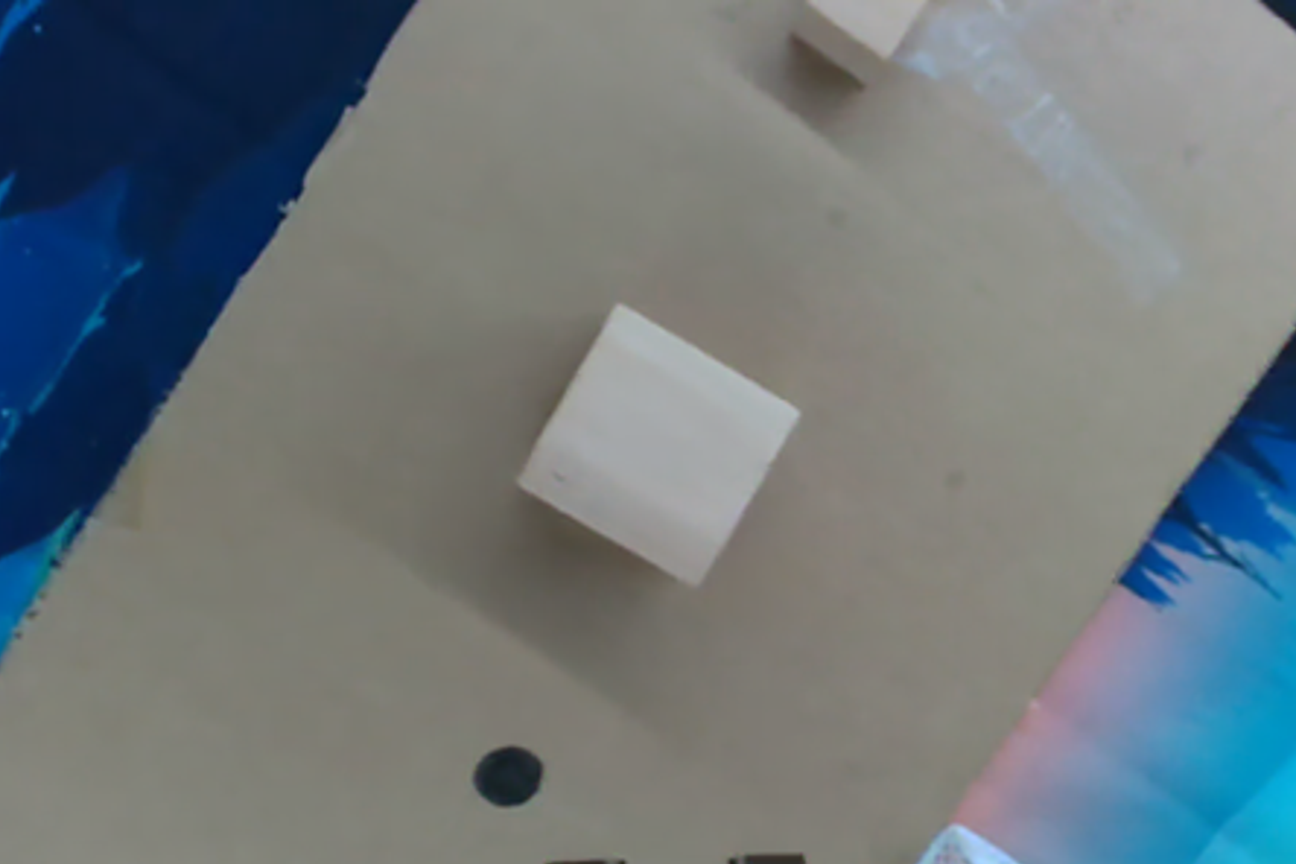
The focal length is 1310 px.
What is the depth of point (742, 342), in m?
0.429
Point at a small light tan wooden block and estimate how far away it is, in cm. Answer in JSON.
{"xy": [666, 433], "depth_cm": 37.2}
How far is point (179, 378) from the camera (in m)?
0.422
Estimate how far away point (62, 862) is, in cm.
43.4
